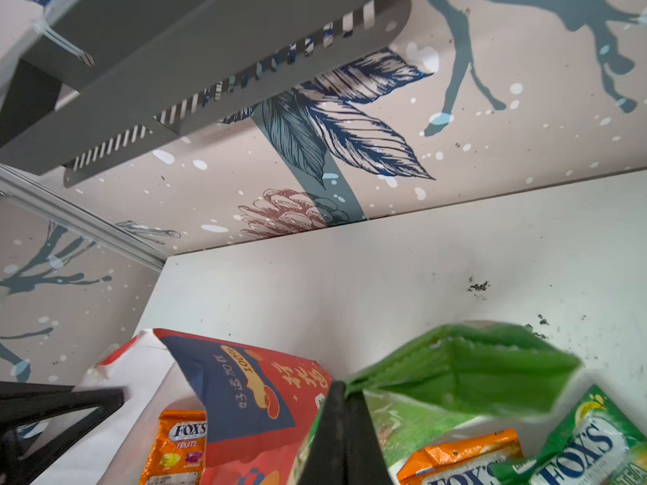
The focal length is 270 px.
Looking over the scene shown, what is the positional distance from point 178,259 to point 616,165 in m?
0.916

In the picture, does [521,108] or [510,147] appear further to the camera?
[510,147]

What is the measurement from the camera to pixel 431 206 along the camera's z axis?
473 mm

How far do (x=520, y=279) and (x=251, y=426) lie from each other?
1.165 feet

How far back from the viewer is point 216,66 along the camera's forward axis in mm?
169

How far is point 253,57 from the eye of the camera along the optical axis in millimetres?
163

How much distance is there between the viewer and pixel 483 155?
382 mm

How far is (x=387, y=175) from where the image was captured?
0.448m

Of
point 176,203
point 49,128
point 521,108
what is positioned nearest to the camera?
point 49,128

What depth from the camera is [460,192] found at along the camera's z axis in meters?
0.438

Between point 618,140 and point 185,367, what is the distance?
53.2 cm

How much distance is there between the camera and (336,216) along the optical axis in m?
0.555

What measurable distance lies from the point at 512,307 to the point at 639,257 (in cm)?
15.0

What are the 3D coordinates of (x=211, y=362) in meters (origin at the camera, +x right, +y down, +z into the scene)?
(-0.082, 0.083, 0.211)

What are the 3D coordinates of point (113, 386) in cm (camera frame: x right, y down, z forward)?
(-17.1, 11.1, 24.0)

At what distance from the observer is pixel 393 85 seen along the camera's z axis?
0.330m

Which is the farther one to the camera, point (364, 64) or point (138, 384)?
point (364, 64)
